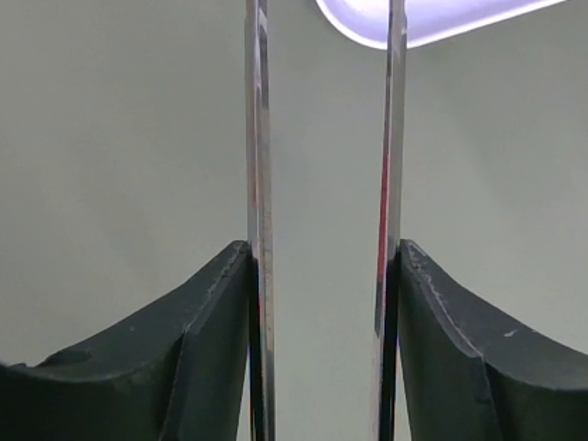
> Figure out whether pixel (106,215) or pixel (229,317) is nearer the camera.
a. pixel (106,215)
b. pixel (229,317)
b
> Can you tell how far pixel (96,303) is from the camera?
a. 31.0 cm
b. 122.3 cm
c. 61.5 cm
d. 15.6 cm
a
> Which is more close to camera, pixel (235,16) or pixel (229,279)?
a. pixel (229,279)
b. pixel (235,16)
a
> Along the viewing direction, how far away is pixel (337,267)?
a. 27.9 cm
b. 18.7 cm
a
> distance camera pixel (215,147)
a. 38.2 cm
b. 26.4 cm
b
